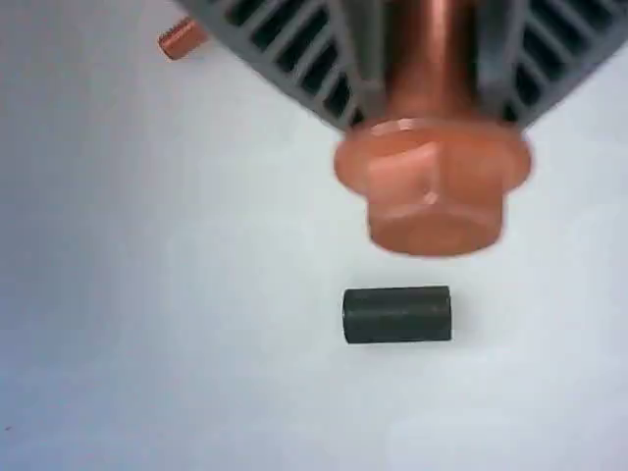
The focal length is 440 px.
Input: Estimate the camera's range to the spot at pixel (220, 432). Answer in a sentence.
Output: The distance between the lens and the spot at pixel (220, 432) is 0.294 metres.
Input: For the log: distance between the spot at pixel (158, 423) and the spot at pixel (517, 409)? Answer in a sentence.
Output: The 3D distance between the spot at pixel (158, 423) and the spot at pixel (517, 409) comes to 0.241 metres.
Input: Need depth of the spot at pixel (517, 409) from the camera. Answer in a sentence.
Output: The distance between the lens and the spot at pixel (517, 409) is 0.301 metres.
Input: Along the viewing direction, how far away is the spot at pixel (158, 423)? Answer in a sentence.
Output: The range from the camera to the spot at pixel (158, 423) is 0.294 metres.
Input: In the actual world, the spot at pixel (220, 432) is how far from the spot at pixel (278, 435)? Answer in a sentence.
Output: The spot at pixel (278, 435) lies at a distance from the spot at pixel (220, 432) of about 0.038 metres.
